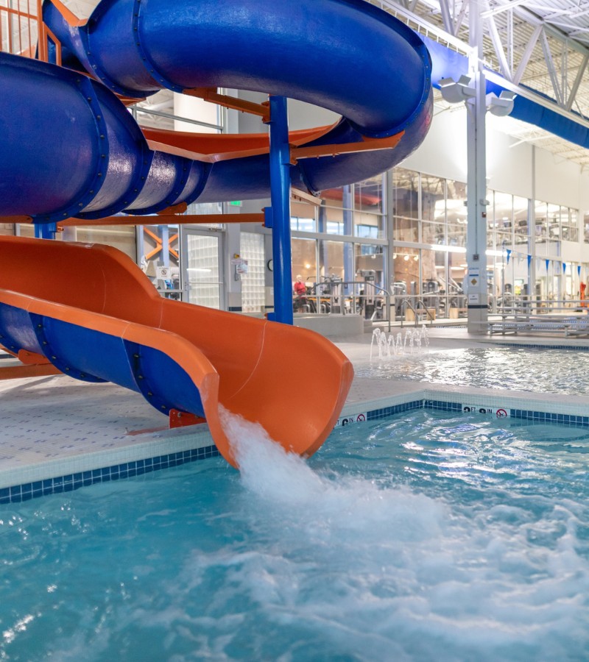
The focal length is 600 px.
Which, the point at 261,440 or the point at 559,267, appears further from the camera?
the point at 559,267

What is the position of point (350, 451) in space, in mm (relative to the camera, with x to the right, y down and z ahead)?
(325, 707, 3510)

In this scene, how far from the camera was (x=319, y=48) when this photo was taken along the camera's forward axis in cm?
300

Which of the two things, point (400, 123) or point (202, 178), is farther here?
point (202, 178)

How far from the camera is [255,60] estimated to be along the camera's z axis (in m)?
2.99

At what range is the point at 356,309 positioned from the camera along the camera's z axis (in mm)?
15820

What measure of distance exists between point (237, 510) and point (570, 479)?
1.67 metres

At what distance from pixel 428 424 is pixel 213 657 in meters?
2.82

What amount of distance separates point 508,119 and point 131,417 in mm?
18119

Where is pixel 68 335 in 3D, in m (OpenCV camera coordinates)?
(-1.33, 0.02, 3.52)

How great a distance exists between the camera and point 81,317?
3.23 metres

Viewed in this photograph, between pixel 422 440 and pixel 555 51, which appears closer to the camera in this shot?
pixel 422 440

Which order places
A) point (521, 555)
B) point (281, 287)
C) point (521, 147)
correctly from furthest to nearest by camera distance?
point (521, 147) > point (281, 287) > point (521, 555)

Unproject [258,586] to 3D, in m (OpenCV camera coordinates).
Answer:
(-0.12, 0.85, 1.99)

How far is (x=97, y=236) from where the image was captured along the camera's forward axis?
10375mm

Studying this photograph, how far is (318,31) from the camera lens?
2984 millimetres

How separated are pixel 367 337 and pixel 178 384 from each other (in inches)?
308

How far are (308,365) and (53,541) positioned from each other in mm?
1560

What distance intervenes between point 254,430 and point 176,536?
0.90 m

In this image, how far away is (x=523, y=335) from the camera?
10.6m

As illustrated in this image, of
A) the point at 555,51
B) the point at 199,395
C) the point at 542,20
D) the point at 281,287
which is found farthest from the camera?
the point at 555,51

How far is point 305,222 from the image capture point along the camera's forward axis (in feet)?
47.5

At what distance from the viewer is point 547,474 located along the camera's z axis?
3.09m
